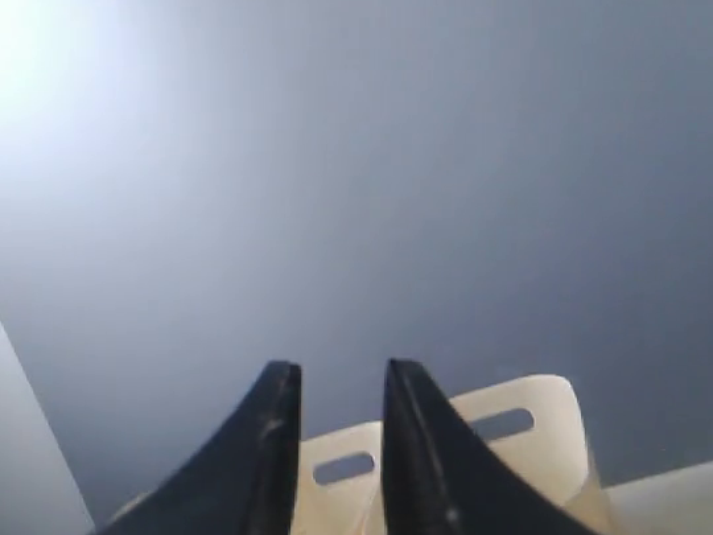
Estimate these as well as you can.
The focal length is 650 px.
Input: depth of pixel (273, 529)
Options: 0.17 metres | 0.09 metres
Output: 0.09 metres
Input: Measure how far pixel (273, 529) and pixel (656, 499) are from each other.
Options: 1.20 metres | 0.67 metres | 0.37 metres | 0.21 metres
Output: 0.67 metres
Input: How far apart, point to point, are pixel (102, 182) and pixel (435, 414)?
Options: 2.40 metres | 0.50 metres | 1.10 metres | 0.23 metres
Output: 1.10 metres
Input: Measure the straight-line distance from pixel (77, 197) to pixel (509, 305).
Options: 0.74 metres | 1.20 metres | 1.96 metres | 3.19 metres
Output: 0.74 metres
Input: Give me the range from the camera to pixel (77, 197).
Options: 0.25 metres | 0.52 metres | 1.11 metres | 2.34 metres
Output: 1.11 metres
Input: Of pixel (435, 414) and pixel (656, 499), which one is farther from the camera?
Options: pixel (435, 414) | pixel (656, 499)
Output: pixel (656, 499)
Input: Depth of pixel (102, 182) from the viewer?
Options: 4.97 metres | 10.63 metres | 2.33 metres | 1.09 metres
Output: 1.09 metres
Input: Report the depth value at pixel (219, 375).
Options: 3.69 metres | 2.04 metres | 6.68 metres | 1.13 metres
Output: 1.13 metres
